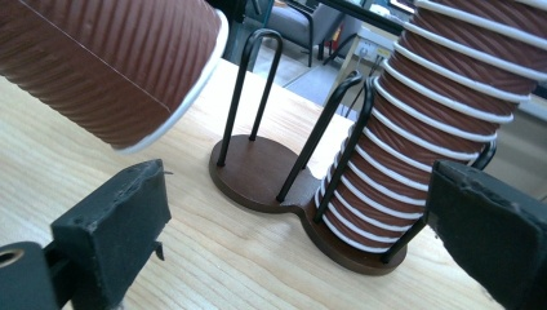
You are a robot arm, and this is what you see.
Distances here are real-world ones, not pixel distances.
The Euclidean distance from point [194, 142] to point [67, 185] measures 120 mm.
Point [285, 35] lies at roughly 3042 mm from the camera.
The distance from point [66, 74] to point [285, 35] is 3211 mm.
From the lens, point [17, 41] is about 90 mm away.
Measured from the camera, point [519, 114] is 1281 mm away.
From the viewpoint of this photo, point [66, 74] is 99 mm away.
